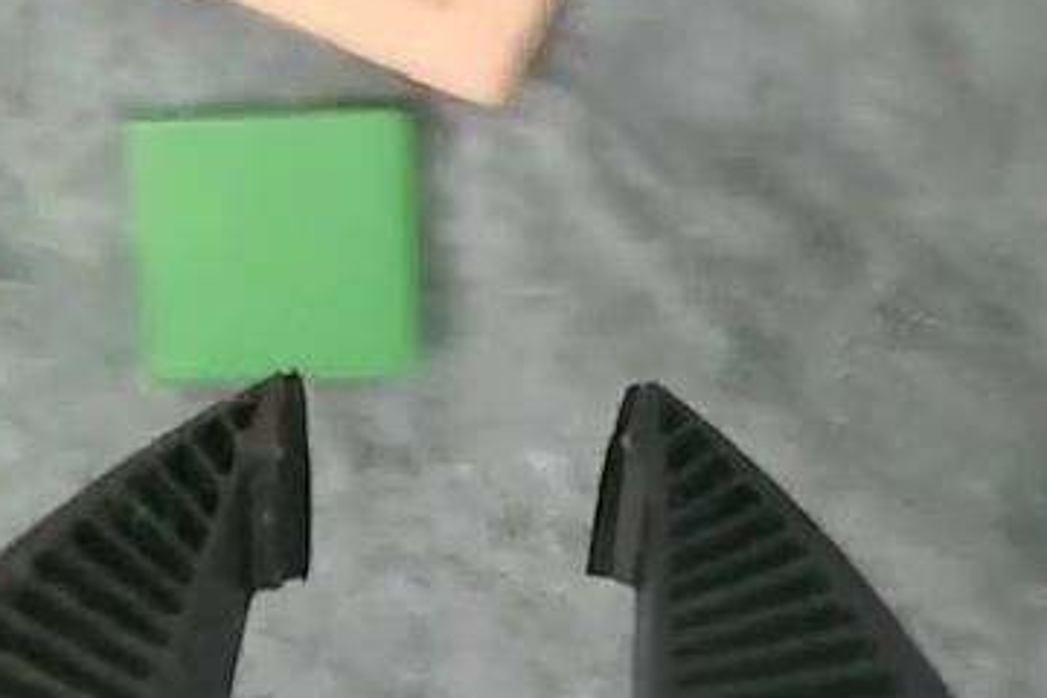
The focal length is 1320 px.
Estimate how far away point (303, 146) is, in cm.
17.1
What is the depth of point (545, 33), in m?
0.174
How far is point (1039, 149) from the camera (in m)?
0.180
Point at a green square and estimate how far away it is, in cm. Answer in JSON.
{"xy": [274, 248], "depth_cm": 17.4}
